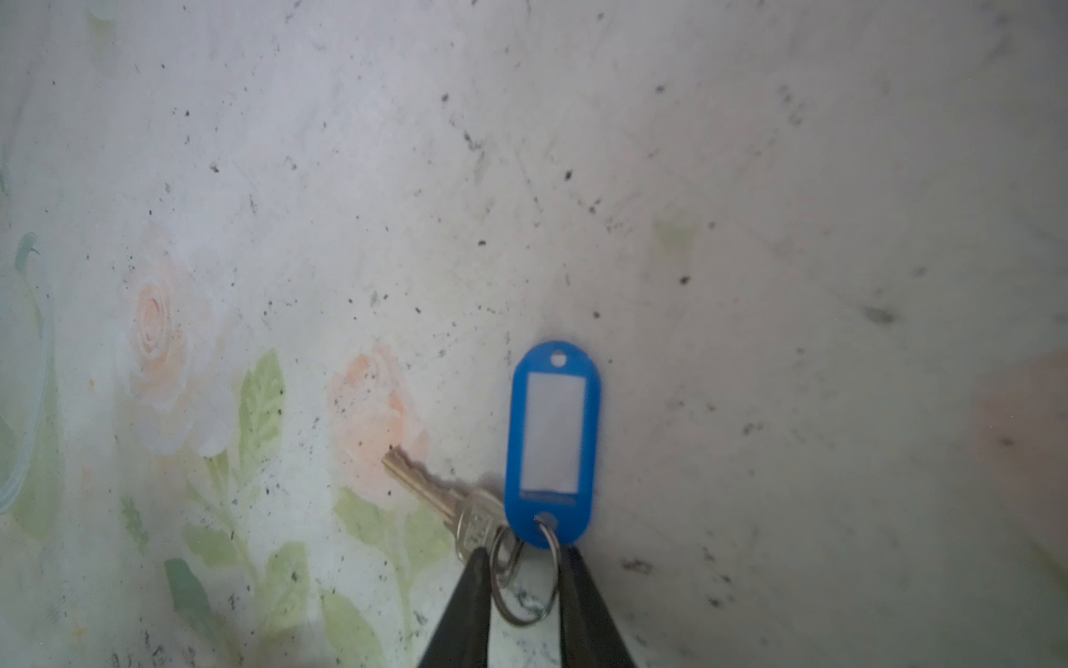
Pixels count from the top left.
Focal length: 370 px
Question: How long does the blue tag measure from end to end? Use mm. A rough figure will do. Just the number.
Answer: 49

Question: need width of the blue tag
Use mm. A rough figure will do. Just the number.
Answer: 22

